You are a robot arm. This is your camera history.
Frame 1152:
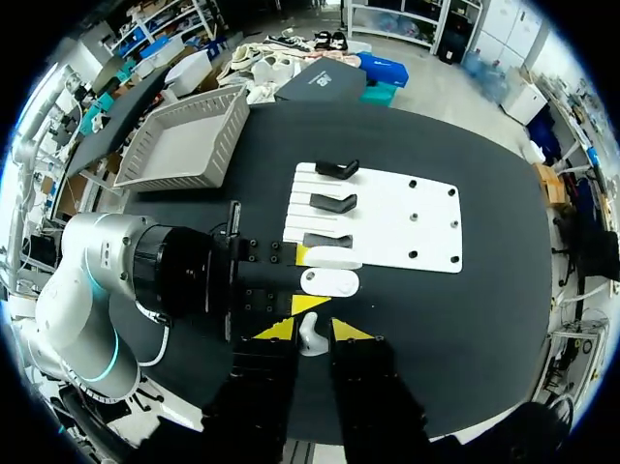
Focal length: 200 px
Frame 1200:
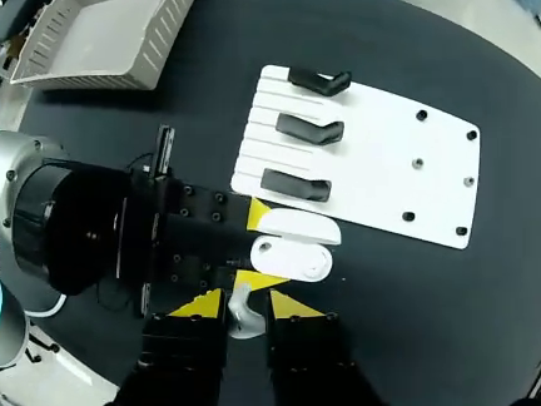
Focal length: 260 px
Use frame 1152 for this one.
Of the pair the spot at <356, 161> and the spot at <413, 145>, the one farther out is the spot at <413, 145>.
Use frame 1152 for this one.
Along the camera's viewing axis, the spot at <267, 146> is 36.4 centimetres out.
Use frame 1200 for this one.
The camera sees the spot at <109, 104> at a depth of 32.3 centimetres.
